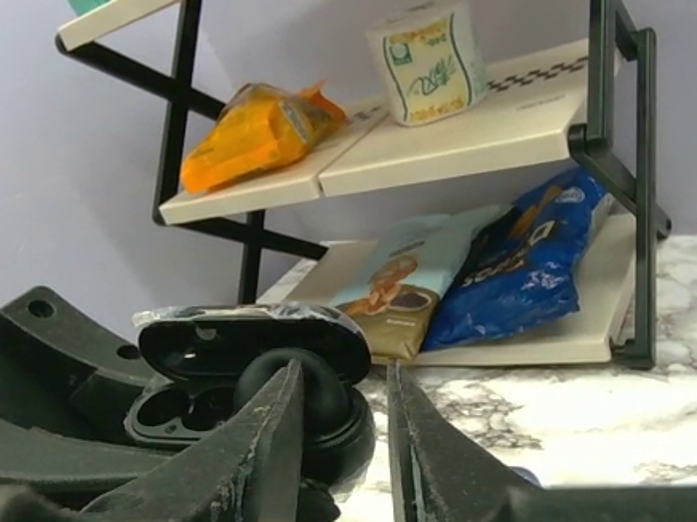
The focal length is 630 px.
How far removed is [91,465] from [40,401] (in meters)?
0.05

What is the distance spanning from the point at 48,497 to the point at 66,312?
7.2cm

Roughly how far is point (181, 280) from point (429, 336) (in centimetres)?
43.3

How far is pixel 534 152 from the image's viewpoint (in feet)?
1.52

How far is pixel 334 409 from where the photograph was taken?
14.9cm

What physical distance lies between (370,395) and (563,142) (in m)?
0.33

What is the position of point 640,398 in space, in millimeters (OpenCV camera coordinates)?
(244, 115, 509)

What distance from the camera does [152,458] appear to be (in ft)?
0.51

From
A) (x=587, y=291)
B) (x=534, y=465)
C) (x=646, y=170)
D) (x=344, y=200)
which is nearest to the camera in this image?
(x=534, y=465)

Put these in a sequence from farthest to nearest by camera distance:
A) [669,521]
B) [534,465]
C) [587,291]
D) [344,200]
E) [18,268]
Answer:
[344,200]
[18,268]
[587,291]
[534,465]
[669,521]

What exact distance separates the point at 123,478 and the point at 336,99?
0.74 metres

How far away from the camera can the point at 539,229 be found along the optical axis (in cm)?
61.5

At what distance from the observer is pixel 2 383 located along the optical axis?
0.621ft

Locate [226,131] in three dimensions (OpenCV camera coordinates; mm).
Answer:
(-126, -133, 663)

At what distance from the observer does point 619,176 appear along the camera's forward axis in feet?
1.70

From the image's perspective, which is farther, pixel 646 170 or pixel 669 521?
pixel 646 170

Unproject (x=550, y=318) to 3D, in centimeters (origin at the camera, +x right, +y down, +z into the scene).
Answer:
(17.5, 5.0, 53.6)

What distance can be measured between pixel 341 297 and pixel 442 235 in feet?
0.49

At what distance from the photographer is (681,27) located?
0.58 m

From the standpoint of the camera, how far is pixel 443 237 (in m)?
0.74

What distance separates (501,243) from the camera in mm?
720

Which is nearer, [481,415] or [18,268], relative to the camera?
[481,415]

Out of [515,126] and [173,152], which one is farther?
[173,152]
